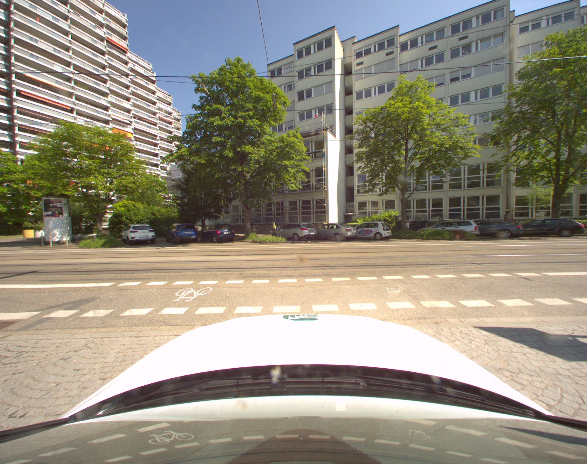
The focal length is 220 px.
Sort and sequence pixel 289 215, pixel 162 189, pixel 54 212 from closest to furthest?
pixel 54 212 → pixel 289 215 → pixel 162 189

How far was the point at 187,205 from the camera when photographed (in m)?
22.1

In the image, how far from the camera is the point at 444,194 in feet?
90.3

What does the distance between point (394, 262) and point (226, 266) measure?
597cm

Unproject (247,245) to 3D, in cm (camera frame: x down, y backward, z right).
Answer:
(104, -1562, -355)

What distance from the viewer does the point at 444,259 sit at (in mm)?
8200

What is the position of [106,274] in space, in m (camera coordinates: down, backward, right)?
(1.37, -6.90, -6.01)

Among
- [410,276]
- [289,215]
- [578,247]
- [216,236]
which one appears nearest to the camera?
[410,276]

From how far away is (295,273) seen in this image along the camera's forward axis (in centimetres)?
648

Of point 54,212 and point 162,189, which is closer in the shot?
point 54,212

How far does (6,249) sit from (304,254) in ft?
75.9

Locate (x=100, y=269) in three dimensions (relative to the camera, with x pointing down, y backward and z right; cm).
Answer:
(133, -771, -691)

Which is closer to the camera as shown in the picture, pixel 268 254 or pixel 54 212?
pixel 268 254

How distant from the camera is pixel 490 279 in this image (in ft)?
17.7

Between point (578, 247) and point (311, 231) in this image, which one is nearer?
point (578, 247)

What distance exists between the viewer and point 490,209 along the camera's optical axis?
2565 cm

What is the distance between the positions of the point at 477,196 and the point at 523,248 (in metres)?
22.4

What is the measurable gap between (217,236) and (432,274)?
14741 millimetres

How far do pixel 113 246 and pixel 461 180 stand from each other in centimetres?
3958

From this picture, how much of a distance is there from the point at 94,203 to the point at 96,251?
777cm

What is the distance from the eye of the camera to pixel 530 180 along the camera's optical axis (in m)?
21.7

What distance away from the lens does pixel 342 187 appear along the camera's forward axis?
3041 centimetres

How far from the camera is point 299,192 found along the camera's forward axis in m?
27.0
